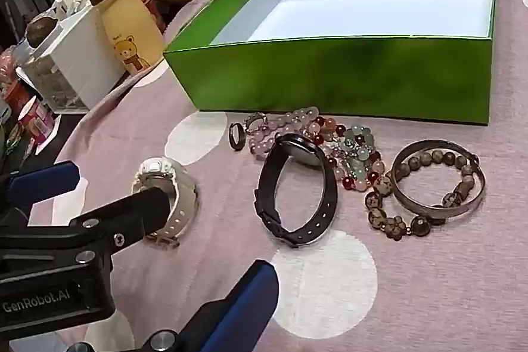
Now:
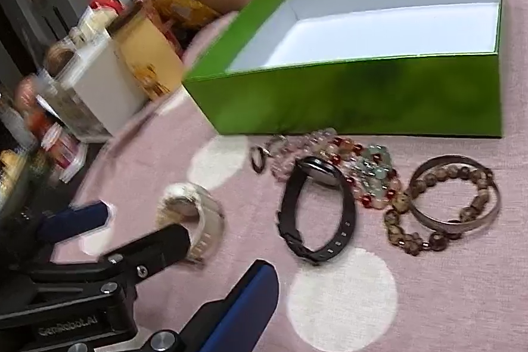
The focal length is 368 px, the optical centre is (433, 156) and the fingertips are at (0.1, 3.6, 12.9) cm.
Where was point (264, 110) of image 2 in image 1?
[245, 85]
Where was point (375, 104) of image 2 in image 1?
[359, 85]
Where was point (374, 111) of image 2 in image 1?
[358, 92]
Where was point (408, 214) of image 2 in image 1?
[391, 197]
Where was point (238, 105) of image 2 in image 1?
[218, 79]
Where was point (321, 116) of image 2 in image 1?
[303, 94]
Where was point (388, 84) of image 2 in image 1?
[374, 64]
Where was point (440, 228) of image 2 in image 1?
[424, 212]
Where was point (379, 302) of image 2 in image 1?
[359, 286]
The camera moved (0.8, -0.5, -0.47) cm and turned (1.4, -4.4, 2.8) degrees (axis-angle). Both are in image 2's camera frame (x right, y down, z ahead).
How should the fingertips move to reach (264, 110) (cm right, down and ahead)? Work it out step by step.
Match in image 1: (245, 85)
Lens distortion: too large to triangulate
Depth ≈ 27.9 cm
Right of the camera ≈ -14.0 cm
Down from the camera ≈ -3.8 cm
Offset = (right, down, depth) - fingertips = (-14.0, -3.8, 27.9) - (0.1, 3.6, 12.9) = (-14.1, -7.4, 15.0) cm
Is that point where the fingertips would close? no
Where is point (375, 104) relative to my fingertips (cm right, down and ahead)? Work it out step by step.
Match in image 1: (359, 85)
Lens distortion: too large to triangulate
Depth ≈ 25.5 cm
Right of the camera = (x - centre x) · depth / focal length = (375 - 433) · 25.5 / 368 = -4.0 cm
Down from the camera = (y - centre y) · depth / focal length = (104 - 156) · 25.5 / 368 = -3.6 cm
Offset = (right, down, depth) - fingertips = (-4.0, -3.6, 25.5) - (0.1, 3.6, 12.9) = (-4.1, -7.2, 12.6) cm
Is that point where the fingertips would close? no
